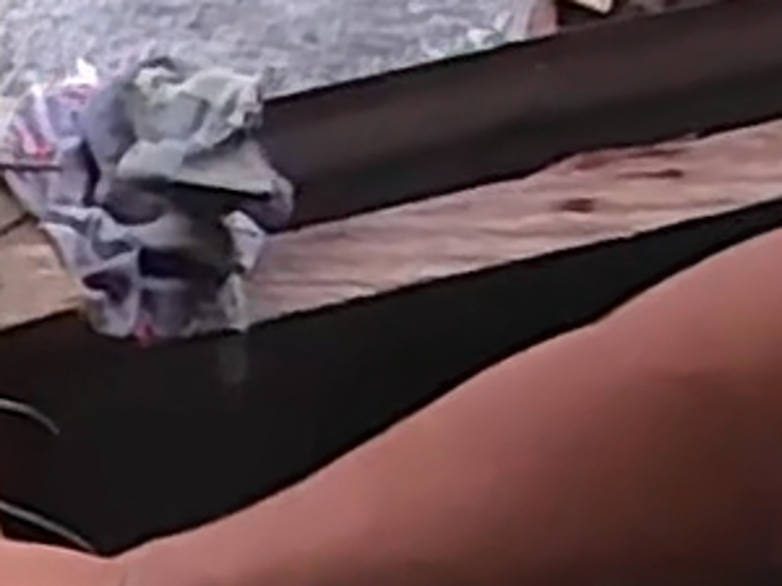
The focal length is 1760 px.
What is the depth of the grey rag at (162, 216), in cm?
83.5
